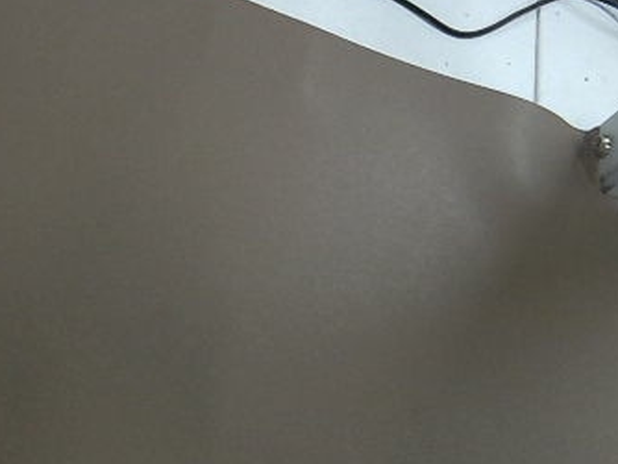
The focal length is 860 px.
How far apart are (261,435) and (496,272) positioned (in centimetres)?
10.9

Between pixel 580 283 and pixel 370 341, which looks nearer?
pixel 370 341

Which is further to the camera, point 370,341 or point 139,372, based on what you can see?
point 370,341

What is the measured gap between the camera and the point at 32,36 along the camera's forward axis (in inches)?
11.18

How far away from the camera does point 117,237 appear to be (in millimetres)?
265

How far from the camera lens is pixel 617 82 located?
0.547 m

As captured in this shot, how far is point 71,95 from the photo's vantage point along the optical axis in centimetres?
28.0

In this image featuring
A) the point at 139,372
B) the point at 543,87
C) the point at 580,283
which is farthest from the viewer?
the point at 543,87

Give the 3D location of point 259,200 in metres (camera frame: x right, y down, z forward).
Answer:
(-0.016, -0.011, 0.289)

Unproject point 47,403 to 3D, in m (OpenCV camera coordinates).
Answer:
(-0.071, 0.047, 0.237)

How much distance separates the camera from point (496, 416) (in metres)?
0.287

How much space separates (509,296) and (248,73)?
0.124 metres

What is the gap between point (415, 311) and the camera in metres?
0.292

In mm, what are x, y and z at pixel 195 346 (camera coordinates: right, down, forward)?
(-34, 34, 259)

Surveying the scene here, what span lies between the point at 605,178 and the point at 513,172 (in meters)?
0.042

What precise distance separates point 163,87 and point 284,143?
0.150ft

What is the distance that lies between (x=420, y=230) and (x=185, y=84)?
0.320 feet

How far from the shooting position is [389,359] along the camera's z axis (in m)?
0.281

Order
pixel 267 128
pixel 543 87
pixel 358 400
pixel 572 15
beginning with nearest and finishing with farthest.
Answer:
pixel 358 400 → pixel 267 128 → pixel 543 87 → pixel 572 15

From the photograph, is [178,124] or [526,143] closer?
[178,124]

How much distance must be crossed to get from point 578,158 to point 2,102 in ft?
0.731

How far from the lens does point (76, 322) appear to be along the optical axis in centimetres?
24.9

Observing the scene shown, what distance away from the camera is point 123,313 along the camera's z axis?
0.838ft
